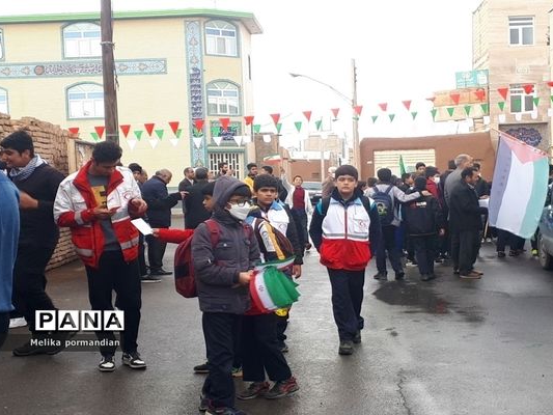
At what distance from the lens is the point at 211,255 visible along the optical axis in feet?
16.7

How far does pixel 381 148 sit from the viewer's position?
29.5 metres

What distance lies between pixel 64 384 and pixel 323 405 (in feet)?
7.05

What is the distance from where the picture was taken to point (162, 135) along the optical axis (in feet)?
115

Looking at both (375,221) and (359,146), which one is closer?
(375,221)

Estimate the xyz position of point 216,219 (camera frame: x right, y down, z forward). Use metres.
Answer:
(-0.42, 0.08, 5.25)

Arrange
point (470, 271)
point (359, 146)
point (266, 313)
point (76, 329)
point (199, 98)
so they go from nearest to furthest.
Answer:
point (266, 313) < point (76, 329) < point (470, 271) < point (359, 146) < point (199, 98)

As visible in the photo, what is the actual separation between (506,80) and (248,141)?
13254 millimetres

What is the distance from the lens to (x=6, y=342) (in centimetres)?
733

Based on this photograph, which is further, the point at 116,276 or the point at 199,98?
the point at 199,98

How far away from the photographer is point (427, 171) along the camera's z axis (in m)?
14.0

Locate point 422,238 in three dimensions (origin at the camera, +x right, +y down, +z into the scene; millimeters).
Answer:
(2263, 474, 11635)

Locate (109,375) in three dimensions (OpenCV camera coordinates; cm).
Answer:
(-141, 141, 638)

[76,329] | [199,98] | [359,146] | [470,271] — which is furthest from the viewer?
[199,98]

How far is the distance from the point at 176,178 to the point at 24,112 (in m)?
8.13

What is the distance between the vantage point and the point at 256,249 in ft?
18.1

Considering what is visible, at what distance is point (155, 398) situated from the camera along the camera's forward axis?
18.7 ft

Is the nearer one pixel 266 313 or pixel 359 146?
pixel 266 313

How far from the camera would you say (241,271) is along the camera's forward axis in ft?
17.0

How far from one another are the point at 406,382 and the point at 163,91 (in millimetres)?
32514

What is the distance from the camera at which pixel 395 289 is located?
1082cm

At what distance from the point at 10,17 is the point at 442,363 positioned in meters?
35.4

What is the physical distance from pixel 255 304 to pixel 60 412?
164 cm
